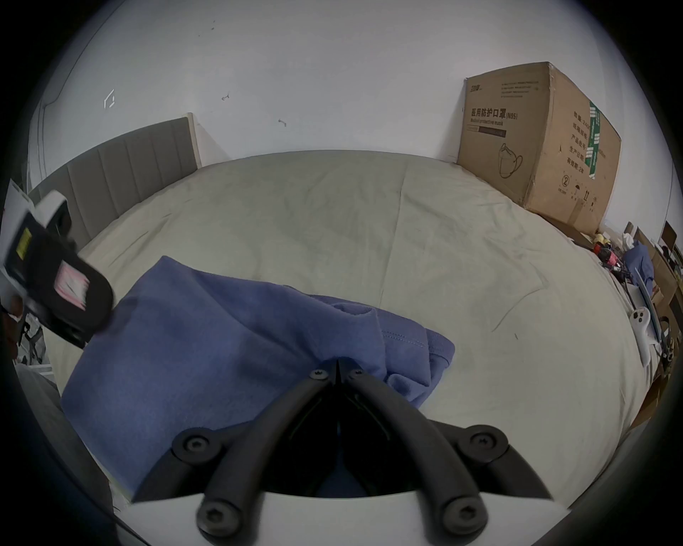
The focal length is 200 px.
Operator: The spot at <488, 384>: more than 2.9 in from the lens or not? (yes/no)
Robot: yes
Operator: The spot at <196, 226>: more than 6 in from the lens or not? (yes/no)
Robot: yes
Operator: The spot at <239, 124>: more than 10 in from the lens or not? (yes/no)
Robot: yes
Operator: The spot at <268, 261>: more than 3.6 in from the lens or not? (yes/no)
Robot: yes
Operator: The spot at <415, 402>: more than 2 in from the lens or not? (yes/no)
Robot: yes
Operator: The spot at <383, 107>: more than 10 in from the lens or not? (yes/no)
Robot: yes
